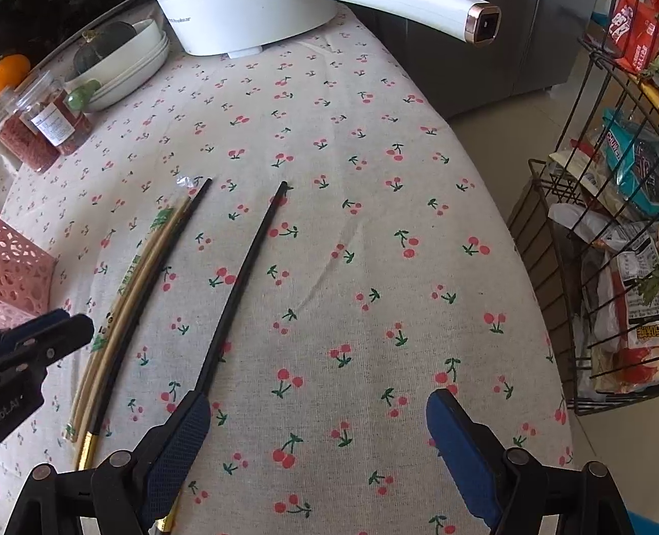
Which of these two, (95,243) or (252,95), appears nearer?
(95,243)

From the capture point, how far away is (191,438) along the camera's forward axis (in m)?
0.081

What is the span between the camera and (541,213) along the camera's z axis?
1.015 feet

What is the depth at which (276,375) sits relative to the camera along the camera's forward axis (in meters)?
0.150

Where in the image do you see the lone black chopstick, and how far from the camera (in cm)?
(236, 288), 17.1 cm

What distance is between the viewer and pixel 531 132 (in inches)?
24.74

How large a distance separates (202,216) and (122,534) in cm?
19.5

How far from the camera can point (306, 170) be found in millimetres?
210

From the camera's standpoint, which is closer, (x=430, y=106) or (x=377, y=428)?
(x=377, y=428)

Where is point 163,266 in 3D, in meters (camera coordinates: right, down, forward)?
(-0.110, -0.003, 0.188)

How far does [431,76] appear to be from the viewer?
1.585ft

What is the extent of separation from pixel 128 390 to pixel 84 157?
292 millimetres

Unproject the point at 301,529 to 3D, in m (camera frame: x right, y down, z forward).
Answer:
(-0.013, 0.123, 0.110)

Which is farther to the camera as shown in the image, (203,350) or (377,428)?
(203,350)

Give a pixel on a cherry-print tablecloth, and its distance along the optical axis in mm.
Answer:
[368, 257], 174 mm

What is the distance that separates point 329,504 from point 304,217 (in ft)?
0.529

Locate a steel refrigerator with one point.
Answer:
[546,19]

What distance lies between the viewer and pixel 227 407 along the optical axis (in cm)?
14.5

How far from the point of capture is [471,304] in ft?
0.504

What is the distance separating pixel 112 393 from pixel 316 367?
0.446 feet
